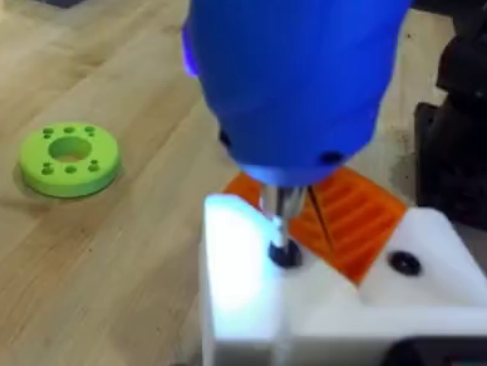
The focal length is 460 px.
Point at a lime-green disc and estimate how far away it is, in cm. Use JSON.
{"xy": [68, 151], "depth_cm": 42.6}
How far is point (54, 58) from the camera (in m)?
0.581
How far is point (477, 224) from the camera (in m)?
0.402
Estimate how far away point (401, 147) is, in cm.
49.8
